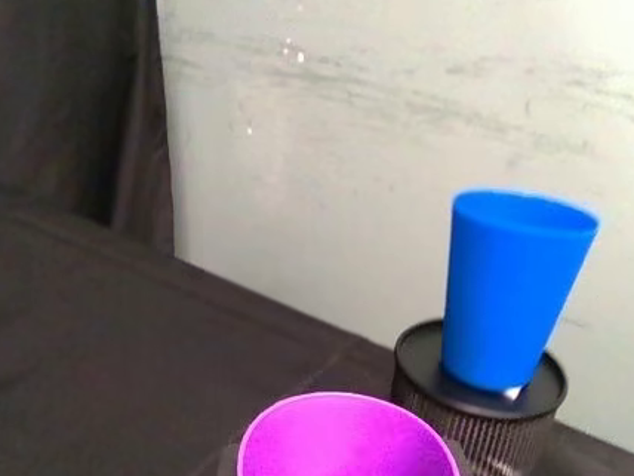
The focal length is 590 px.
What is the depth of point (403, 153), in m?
0.725
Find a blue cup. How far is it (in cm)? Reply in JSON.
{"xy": [517, 245], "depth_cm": 23.6}
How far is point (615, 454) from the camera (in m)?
0.385
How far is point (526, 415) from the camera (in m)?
0.255
